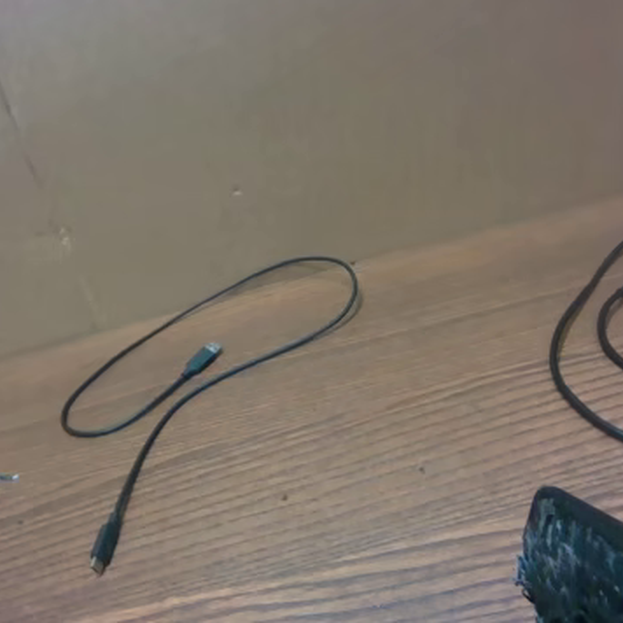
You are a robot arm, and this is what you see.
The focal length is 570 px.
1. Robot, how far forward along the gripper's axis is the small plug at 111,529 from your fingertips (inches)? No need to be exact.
8
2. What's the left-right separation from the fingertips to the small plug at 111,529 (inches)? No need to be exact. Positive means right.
-4
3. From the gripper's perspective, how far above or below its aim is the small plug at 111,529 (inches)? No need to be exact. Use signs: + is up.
-8
